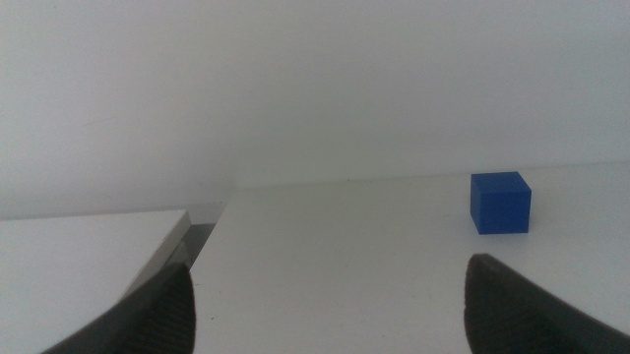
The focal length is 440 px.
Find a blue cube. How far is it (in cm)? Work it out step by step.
Position in the image: (499, 190)
Opposite edges: (501, 173), (501, 233)
Apparent size = 233 - 173 = 60 px
Physical size: about 6.9 cm
Distance from the camera = focal length * physical size / apparent size = 440 * 6.9 / 60 = 50.6 cm
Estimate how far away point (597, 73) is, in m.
0.562
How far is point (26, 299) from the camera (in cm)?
47.2
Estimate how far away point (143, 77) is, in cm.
61.1
